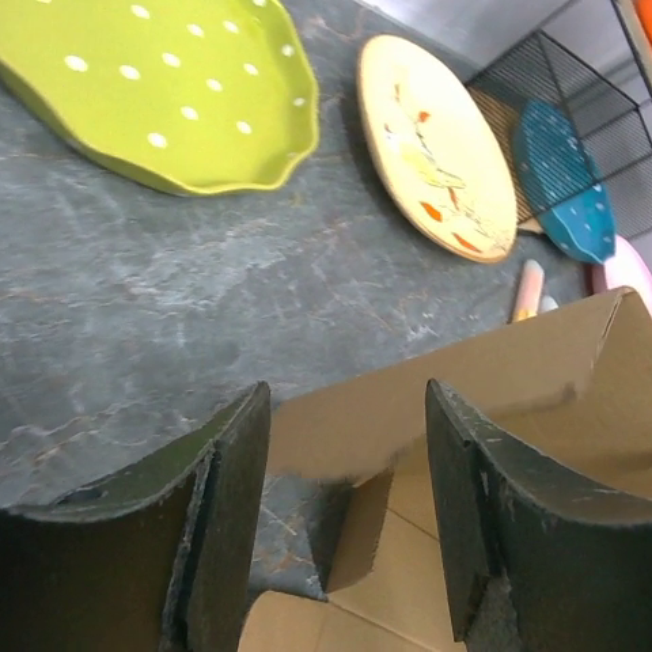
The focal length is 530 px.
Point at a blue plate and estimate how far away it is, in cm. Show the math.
Pixel: (557, 170)
Edge pixels: (527, 103), (595, 262)
Span in the image = sqrt((595 - 527)^2 + (262 - 103)^2) = 173 px
True span: about 18.5 cm
Distance from the camera = focal length * true span / span in the image = 530 * 18.5 / 173 = 56.7 cm
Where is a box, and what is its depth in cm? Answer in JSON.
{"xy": [621, 438], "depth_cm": 18.9}
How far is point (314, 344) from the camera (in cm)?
30.8
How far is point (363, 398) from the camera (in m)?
0.223
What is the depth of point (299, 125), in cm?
32.9
